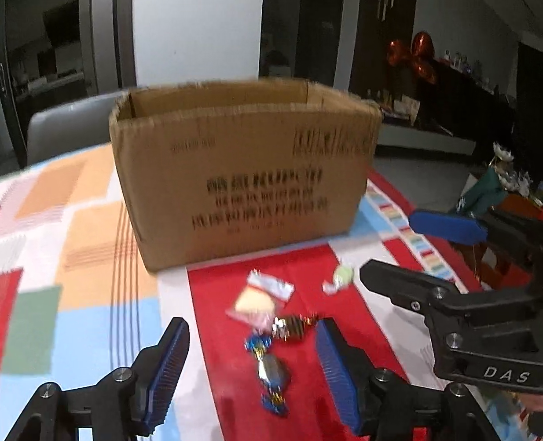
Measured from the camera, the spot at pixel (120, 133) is 15.5 centimeters away.
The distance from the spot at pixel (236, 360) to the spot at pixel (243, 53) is 133.3 centimeters.
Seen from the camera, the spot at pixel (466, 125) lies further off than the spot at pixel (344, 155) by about 238.9 centimeters.
